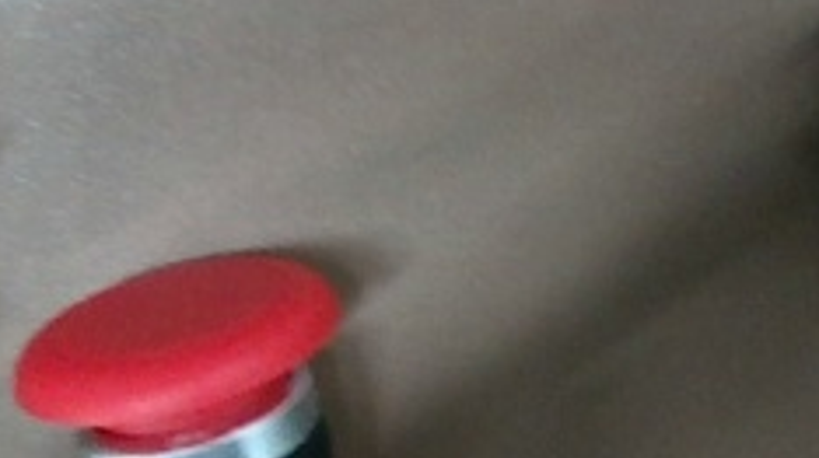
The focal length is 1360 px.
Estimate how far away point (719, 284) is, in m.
0.18
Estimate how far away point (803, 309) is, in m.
0.19
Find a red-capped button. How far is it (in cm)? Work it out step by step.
Pixel: (176, 354)
Edge pixels: (22, 406), (338, 301)
Size in the image = sqrt((338 - 22)^2 + (406 - 301)^2) = 333 px
Real size ≈ 3.8 cm
Depth = focal length * real size / size in the image = 1360 * 3.8 / 333 = 15.5 cm
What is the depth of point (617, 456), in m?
0.19
